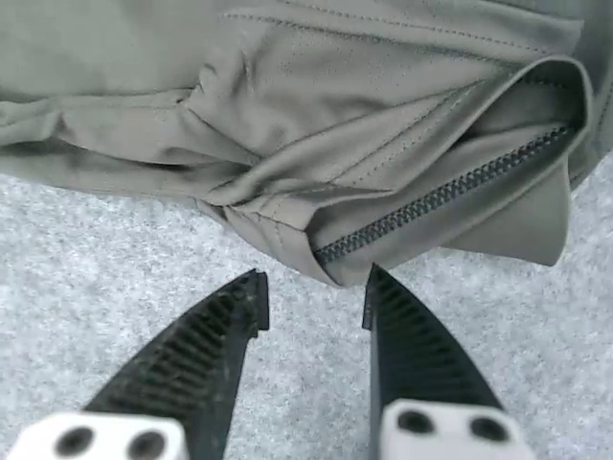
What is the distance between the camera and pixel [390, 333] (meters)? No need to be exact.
Somewhere near 0.10 m.
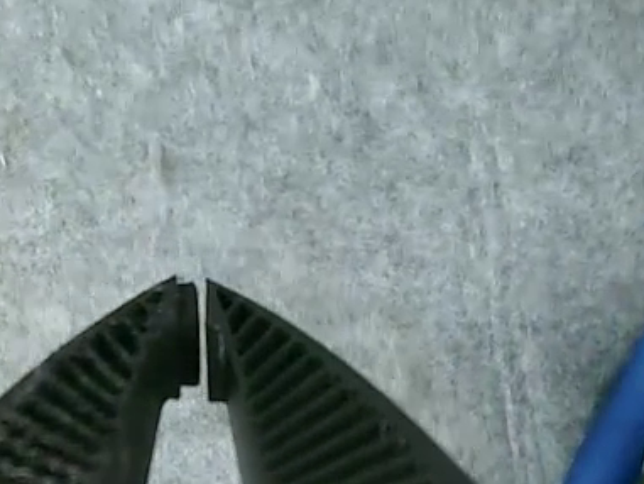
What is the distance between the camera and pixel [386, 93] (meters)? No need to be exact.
Somewhere near 0.24 m.
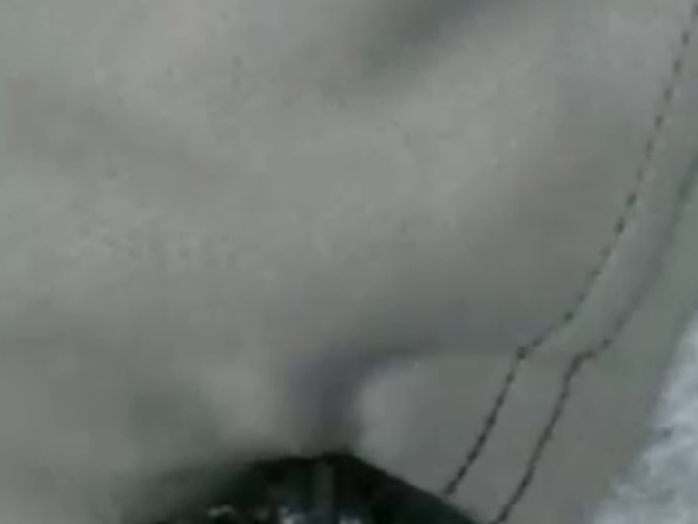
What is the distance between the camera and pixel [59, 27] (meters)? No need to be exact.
Somewhere near 0.11 m.
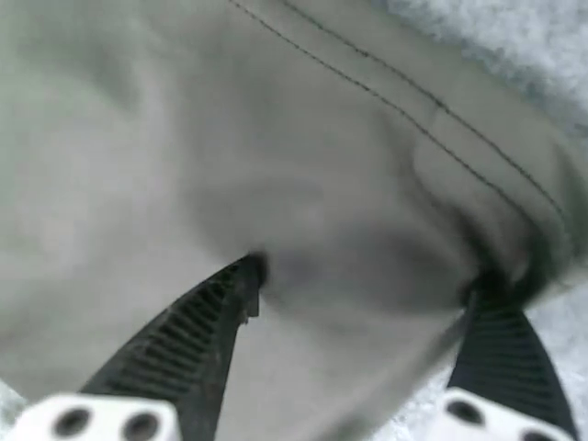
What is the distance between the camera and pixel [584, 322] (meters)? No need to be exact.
Somewhere near 0.11 m.
